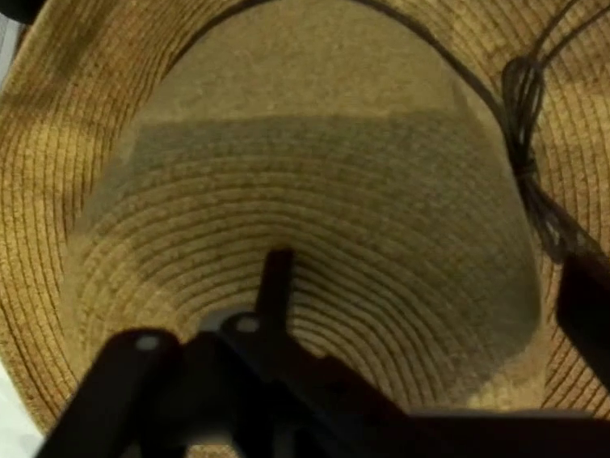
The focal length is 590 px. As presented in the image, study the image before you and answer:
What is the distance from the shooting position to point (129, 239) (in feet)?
0.560

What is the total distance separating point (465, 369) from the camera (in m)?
0.161

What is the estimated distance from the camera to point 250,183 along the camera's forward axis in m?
0.160

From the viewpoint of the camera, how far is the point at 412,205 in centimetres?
15.8

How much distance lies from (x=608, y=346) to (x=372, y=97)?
90 millimetres

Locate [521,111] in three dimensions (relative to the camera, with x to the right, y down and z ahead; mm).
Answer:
(84, -46, 228)

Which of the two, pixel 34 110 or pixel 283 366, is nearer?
pixel 283 366

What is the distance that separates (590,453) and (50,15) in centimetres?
23.6

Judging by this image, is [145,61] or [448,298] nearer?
[448,298]

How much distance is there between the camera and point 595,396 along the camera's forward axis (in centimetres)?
24.9

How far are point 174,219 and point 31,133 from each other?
0.133 meters

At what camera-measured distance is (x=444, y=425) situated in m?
0.093

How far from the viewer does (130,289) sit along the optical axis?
0.567ft

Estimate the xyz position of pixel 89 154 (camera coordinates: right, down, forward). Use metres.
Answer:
(-0.098, -0.034, 0.271)

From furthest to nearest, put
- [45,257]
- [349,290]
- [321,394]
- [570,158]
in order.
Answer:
[45,257] > [570,158] > [349,290] > [321,394]

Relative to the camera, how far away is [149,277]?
170mm

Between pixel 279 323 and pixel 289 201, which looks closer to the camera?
pixel 279 323

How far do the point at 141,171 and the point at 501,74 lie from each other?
0.460 feet

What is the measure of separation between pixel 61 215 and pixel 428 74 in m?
0.180

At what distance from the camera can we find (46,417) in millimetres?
267

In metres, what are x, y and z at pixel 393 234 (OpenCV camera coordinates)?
(0.023, 0.001, 0.156)

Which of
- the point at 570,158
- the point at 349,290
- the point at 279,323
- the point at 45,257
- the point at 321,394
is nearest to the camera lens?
the point at 321,394

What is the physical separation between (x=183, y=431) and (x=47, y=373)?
0.184 meters
